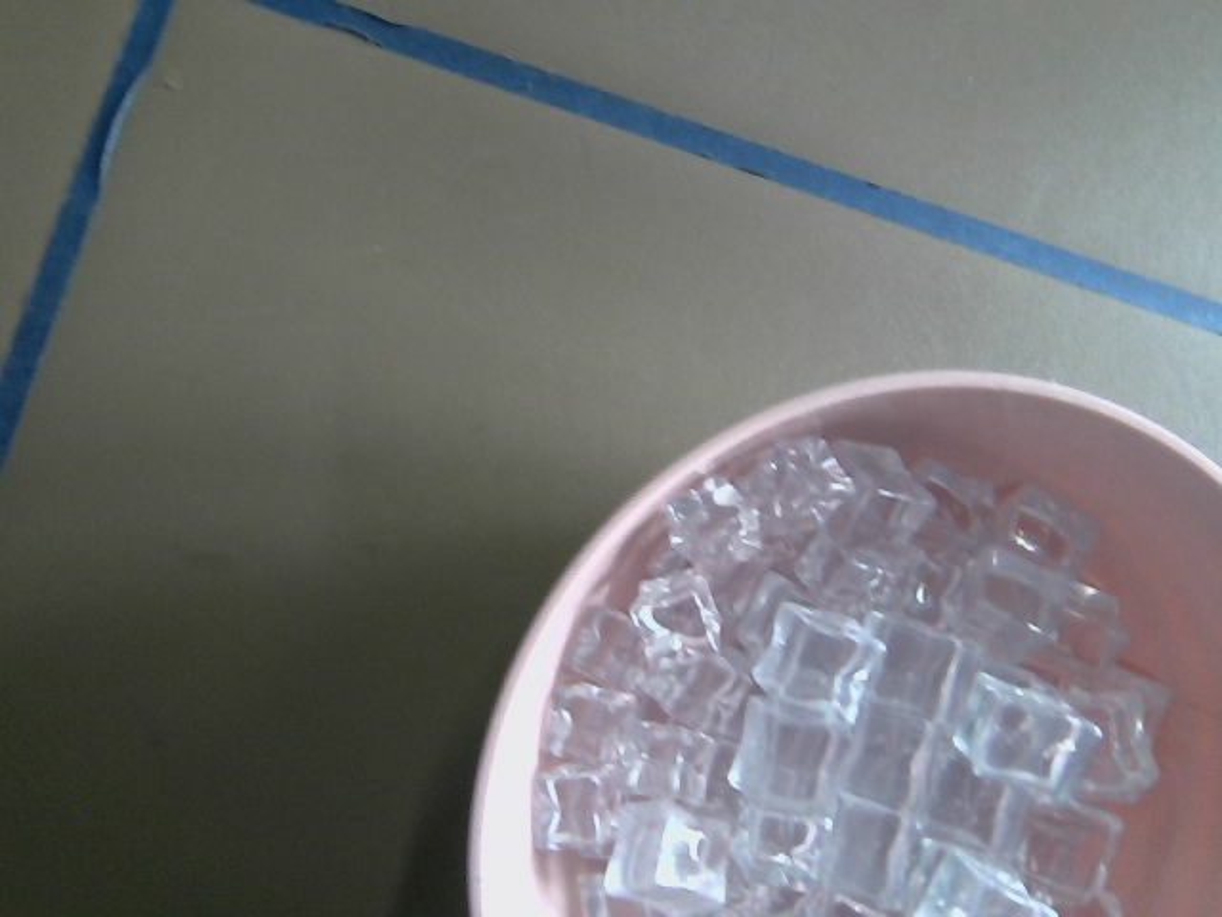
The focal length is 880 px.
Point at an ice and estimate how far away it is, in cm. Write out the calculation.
Pixel: (669, 864)
Endpoints: (615, 845), (726, 872)
Size in pixels = √((726 − 615)² + (872 − 845)²) = 114 px
Real size ≈ 3.0 cm
Distance = focal length × real size / size in pixels = 880 × 3.0 / 114 = 23.2 cm
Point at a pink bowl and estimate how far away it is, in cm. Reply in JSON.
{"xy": [1003, 428], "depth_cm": 22.7}
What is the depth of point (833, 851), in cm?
22.7
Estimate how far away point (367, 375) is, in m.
0.27
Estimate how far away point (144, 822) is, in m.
0.26
